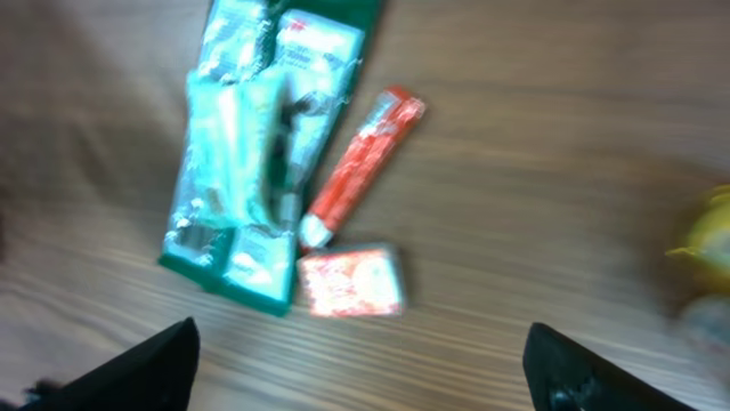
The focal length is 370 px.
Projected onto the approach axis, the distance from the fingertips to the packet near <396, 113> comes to 20.2 cm.
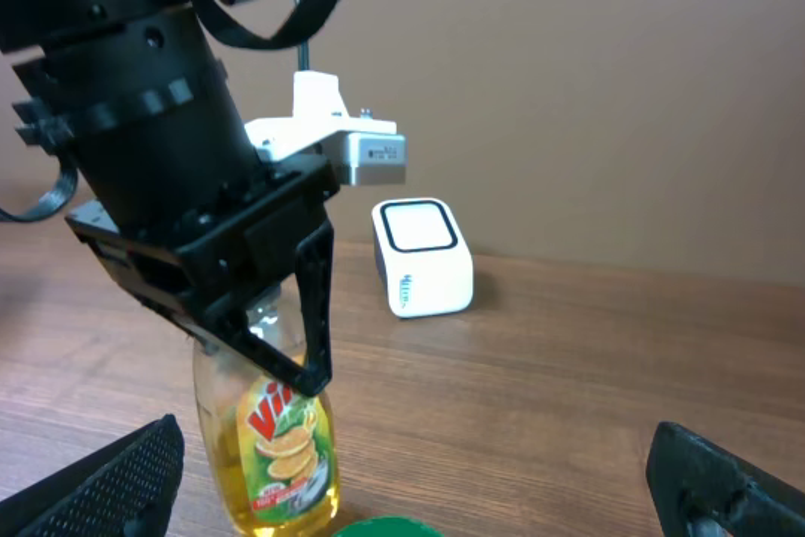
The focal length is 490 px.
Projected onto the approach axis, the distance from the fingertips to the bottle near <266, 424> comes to 9.0 cm.
